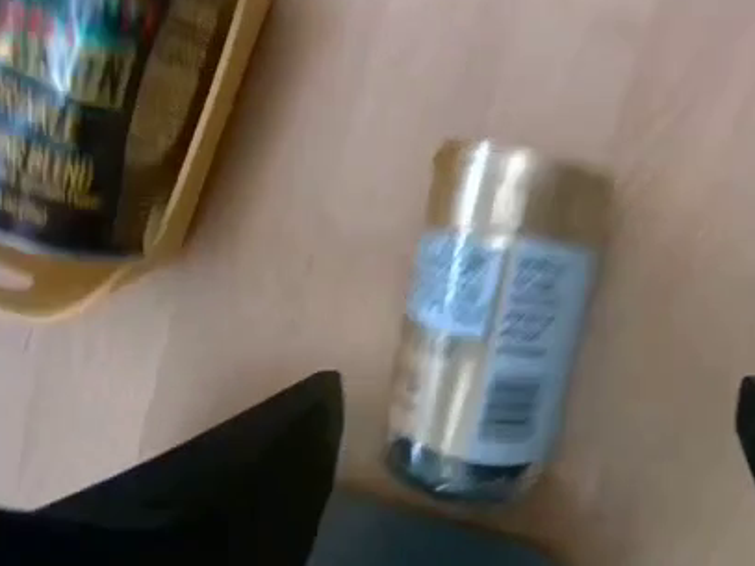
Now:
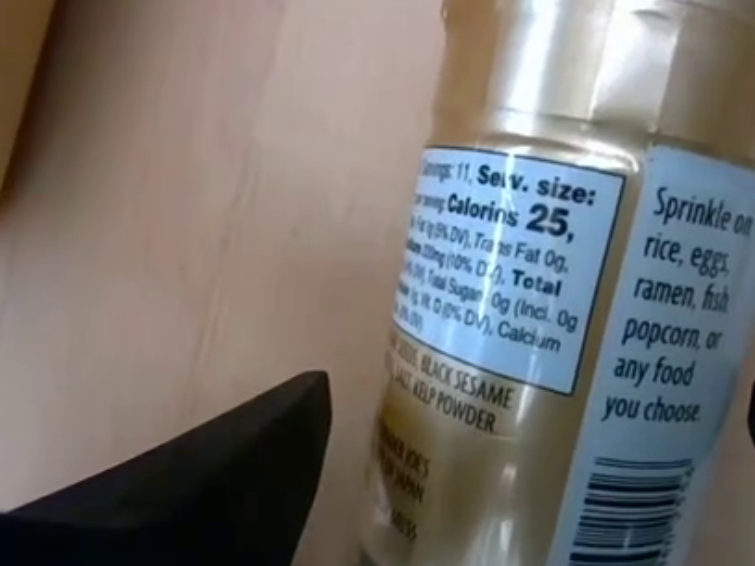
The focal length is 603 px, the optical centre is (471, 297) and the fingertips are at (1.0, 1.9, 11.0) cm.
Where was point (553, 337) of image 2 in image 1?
[474, 320]
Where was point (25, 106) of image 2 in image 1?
[205, 187]
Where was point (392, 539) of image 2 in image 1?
[404, 416]
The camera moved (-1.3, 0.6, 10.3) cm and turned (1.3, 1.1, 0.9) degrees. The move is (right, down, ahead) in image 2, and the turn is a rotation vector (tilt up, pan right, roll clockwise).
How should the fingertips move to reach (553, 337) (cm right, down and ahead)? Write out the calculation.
Same point in image 1: (474, 320)
Lens distortion: small
Corrected for the turn = (474, 320) rotated by (-1.3, -1.1, -0.9) degrees = (463, 334)
Shift in x = 463 - 553 = -90 px
Pixels from centre = 463 - 471 = -8 px
Depth = (focal length * move right - pixels from centre * move ahead) / shift = (603 * (-1.3) - (-8) * 10.3) / (-90) = (-783.9 - (-82.4)) / (-90) = -701.5 / (-90) = 7.8 cm
Right of the camera = (x - centre x) * depth / focal length = (553 - 471) * 7.8 / 603 = 1.1 cm
Down from the camera = (y - centre y) * depth / focal length = (337 - 297) * 7.8 / 603 = 0.5 cm
Offset = (right, down, depth) - fingertips = (1.1, 0.5, 7.8) - (1.0, 1.9, 11.0) = (0.1, -1.4, -3.2) cm
Between the fingers? no
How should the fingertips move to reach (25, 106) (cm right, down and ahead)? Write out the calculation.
Same point in image 1: (205, 187)
Lens distortion: small
Corrected for the turn = (205, 187) rotated by (-1.3, -1.1, -0.9) degrees = (190, 204)
Shift in x = 190 - 25 = 165 px
Pixels from centre = 190 - 471 = -281 px
Depth = (focal length * move right - pixels from centre * move ahead) / shift = (603 * (-1.3) - (-281) * 10.3) / 165 = (-783.9 - (-2894.3)) / 165 = 2110.4 / 165 = 12.8 cm
Right of the camera = (x - centre x) * depth / focal length = (25 - 471) * 12.8 / 603 = -9.5 cm
Down from the camera = (y - centre y) * depth / focal length = (106 - 297) * 12.8 / 603 = -4.1 cm
Offset = (right, down, depth) - fingertips = (-9.5, -4.1, 12.8) - (1.0, 1.9, 11.0) = (-10.5, -6.0, 1.8) cm
Between the fingers? no
